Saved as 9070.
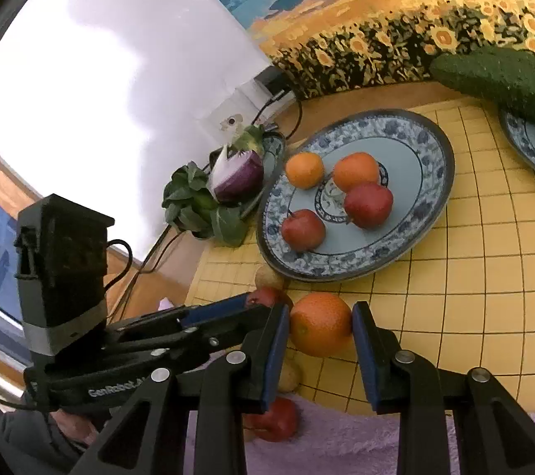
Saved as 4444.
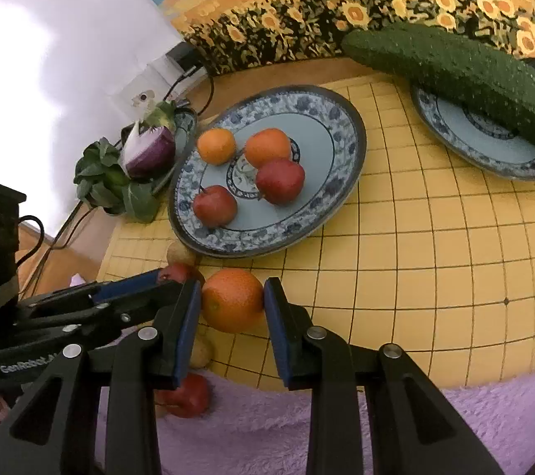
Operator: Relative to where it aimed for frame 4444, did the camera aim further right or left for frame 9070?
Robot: Left.
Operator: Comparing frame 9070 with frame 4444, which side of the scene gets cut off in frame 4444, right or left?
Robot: Left.
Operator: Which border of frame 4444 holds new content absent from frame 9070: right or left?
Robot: Right.
